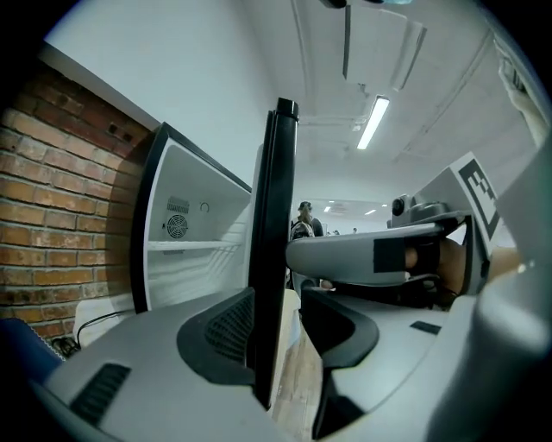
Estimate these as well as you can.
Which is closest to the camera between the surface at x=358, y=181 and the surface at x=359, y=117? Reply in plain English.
Depth-wise, of the surface at x=358, y=181 and the surface at x=359, y=117, the nearer is the surface at x=359, y=117.
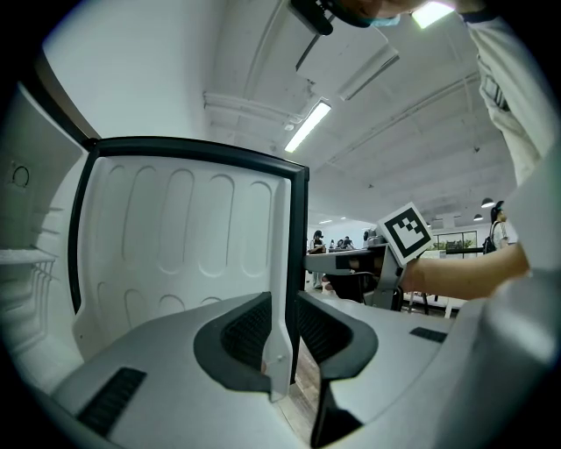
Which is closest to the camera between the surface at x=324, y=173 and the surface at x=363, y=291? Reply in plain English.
Depth-wise, of the surface at x=324, y=173 and the surface at x=363, y=291, the nearer is the surface at x=363, y=291.
